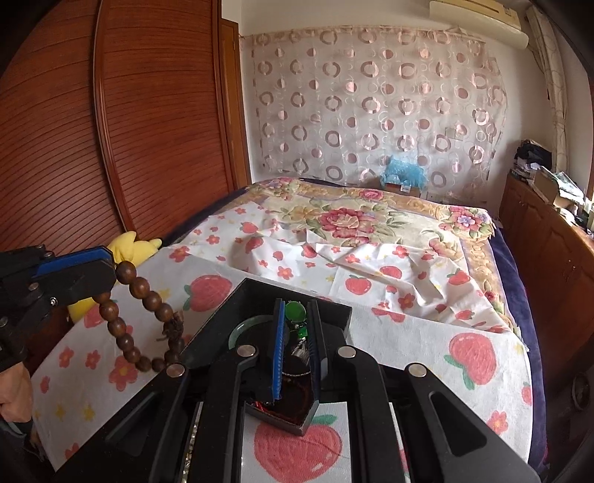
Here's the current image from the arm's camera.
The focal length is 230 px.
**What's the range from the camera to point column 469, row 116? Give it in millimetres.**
1162 mm

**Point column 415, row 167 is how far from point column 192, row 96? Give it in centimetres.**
169.5 cm

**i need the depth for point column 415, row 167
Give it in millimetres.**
1629 mm

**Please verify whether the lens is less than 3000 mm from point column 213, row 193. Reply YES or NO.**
YES

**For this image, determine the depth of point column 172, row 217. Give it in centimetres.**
96.5 cm

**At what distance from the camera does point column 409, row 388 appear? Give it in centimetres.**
5.9 cm

